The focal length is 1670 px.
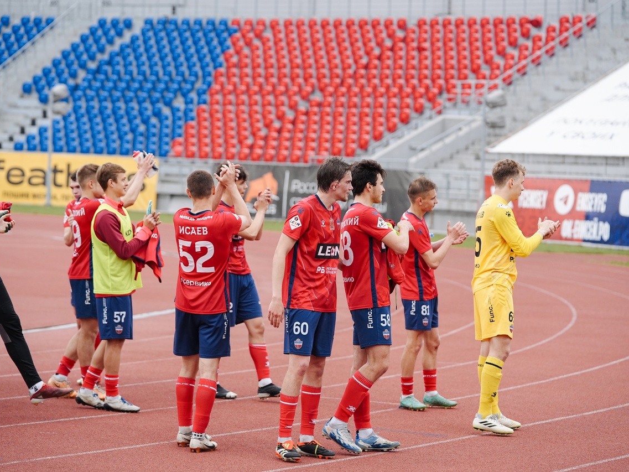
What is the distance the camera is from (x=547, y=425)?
585 inches

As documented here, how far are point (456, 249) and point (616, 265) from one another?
8514 millimetres

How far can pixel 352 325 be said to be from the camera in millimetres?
25923

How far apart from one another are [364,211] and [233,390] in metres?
5.11

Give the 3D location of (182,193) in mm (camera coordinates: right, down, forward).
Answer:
(-4912, -1589, 62300)

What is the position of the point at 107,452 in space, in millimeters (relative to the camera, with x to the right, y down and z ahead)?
(-1548, 1618, 12457)

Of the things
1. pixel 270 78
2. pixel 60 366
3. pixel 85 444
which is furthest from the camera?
pixel 270 78

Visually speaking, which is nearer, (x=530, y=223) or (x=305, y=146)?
(x=530, y=223)

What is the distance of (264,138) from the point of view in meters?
68.2

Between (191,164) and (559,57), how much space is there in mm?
14546

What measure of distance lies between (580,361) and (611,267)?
20158 millimetres

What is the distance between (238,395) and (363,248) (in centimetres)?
439

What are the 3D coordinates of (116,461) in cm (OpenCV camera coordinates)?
(-142, 162, 1201)

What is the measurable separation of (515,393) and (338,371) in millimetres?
2599

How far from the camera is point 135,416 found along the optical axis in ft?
49.0

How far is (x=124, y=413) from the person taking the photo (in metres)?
15.2

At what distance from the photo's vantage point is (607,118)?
2014 inches

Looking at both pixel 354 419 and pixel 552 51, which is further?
pixel 552 51

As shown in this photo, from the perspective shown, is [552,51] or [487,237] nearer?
[487,237]

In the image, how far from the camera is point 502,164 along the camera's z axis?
1454 cm

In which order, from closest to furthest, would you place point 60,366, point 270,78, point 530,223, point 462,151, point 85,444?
point 85,444 → point 60,366 → point 530,223 → point 462,151 → point 270,78

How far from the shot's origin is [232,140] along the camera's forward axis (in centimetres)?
6805

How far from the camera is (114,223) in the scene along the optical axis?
15081 millimetres
